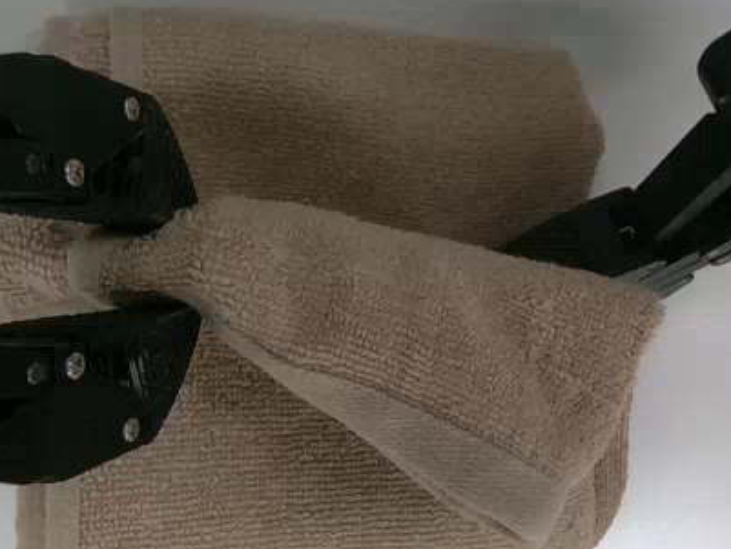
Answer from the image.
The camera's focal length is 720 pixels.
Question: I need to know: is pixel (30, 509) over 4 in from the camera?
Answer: Yes

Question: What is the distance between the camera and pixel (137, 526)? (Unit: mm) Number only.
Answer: 253

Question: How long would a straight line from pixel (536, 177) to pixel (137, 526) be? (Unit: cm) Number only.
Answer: 19.2

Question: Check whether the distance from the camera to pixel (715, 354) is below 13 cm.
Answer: No

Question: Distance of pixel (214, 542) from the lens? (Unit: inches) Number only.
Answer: 10.0

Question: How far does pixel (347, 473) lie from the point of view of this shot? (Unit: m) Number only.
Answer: 0.260

